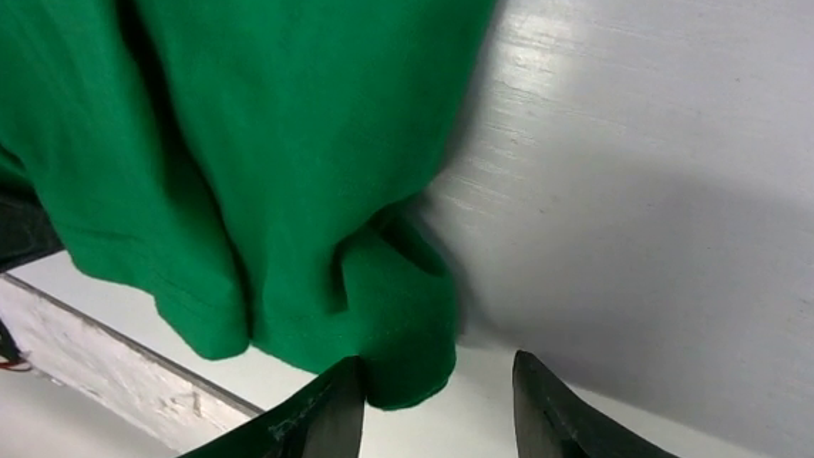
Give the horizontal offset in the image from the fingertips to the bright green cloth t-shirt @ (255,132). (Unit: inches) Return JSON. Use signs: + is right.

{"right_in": -1.7}

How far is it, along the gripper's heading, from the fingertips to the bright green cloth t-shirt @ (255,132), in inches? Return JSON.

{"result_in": 1.3}

